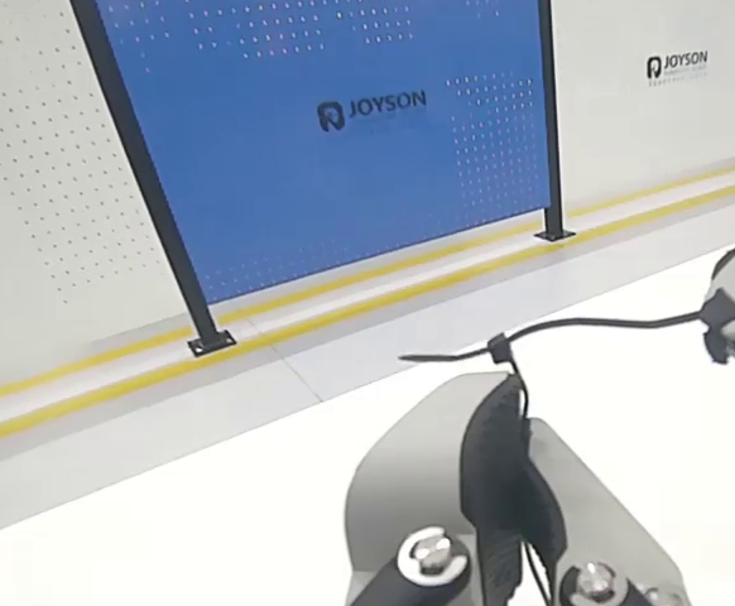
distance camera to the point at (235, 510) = 40 cm
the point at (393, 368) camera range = 179 cm
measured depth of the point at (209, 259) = 208 cm
